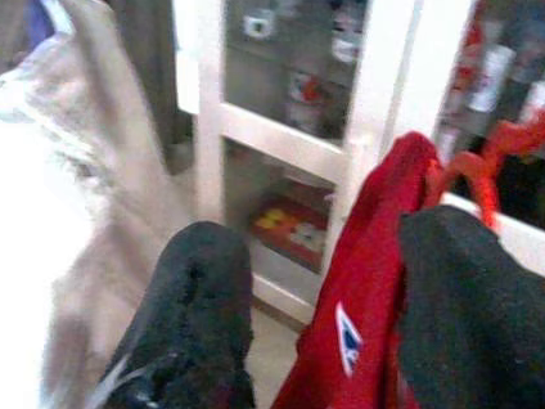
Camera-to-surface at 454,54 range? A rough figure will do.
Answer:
Approx. 626 mm.
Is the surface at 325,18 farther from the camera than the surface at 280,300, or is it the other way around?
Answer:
The surface at 280,300.
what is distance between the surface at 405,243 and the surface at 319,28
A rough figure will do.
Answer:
Approx. 837 mm.
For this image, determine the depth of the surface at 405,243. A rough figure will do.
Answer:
Approx. 102 mm.
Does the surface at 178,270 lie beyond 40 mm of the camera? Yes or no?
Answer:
Yes.
